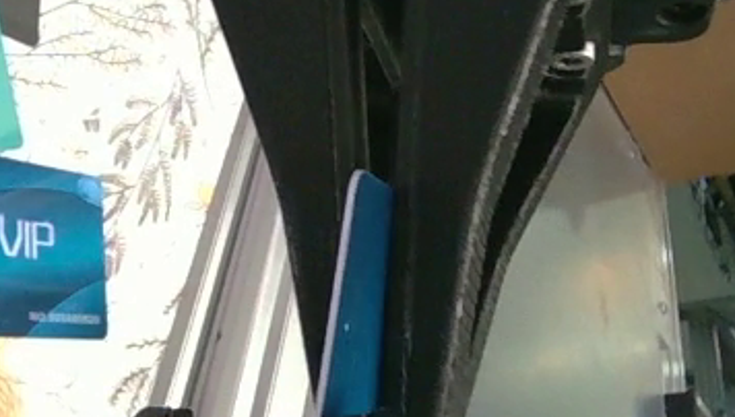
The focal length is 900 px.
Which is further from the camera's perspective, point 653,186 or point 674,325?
point 653,186

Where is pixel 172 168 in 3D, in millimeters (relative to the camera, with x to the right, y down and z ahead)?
(-73, -15, 327)

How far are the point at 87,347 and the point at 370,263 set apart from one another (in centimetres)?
19.4

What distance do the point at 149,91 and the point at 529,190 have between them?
21.9 cm

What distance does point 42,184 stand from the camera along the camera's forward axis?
10.67 inches

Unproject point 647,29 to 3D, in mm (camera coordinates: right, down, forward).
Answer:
(46, -30, 153)

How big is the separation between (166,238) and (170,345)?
38 millimetres

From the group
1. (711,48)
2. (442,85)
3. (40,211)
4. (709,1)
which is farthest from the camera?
(711,48)

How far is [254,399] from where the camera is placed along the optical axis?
0.339m

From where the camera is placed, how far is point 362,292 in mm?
104

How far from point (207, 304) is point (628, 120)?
0.699 metres

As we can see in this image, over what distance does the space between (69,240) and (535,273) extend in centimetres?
40.5

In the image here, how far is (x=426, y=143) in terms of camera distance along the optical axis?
0.350 feet

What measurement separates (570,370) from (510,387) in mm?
107

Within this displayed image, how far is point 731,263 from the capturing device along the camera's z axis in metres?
5.220

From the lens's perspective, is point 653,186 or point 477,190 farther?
point 653,186

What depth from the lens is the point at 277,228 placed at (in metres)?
0.377

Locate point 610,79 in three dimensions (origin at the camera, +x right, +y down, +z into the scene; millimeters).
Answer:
(234, -128, 904)

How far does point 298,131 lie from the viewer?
11.2cm

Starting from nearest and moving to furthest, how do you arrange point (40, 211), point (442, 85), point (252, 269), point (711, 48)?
point (442, 85) → point (40, 211) → point (252, 269) → point (711, 48)

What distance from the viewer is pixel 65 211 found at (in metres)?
0.277

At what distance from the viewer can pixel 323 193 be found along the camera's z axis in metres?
0.112

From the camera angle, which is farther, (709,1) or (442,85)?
(709,1)
